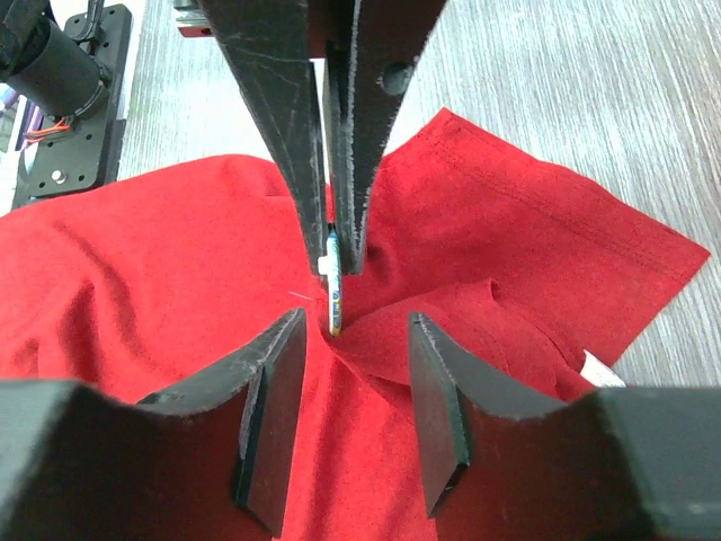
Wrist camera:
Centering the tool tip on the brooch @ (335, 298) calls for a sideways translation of 0.6 cm to the left.
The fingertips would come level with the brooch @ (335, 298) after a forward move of 0.6 cm.
